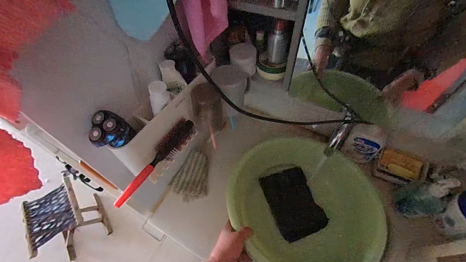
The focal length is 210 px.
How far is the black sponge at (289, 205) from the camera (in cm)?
60.6
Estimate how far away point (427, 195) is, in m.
0.489
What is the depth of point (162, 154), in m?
0.398
